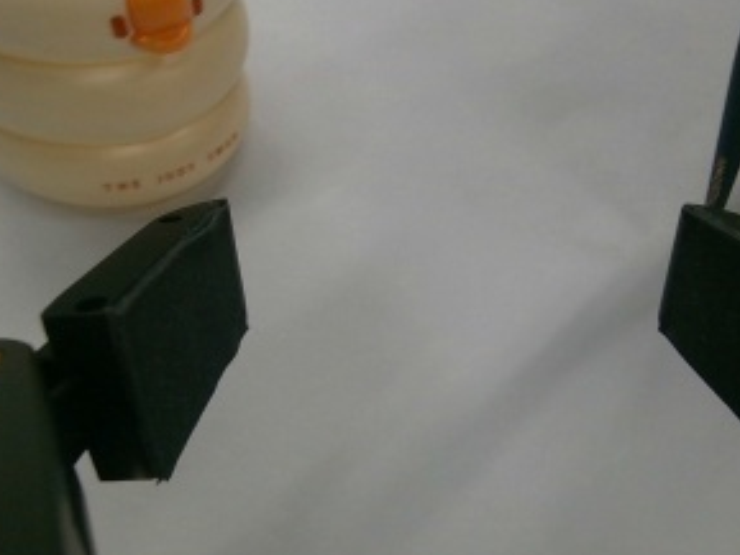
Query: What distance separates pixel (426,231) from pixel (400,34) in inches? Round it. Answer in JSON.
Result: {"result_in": 5}
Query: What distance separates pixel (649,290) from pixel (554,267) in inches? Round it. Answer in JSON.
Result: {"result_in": 2}
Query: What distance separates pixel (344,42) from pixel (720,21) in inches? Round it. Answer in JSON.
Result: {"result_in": 12}
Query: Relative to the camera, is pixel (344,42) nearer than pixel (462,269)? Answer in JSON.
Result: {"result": false}
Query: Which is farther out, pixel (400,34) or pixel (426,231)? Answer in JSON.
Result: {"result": "pixel (400,34)"}
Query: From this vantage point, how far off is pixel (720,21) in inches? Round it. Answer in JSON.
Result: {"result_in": 15}
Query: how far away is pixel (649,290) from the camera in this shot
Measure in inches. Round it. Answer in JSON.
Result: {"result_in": 10}
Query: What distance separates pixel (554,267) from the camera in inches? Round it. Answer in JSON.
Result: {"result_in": 10}
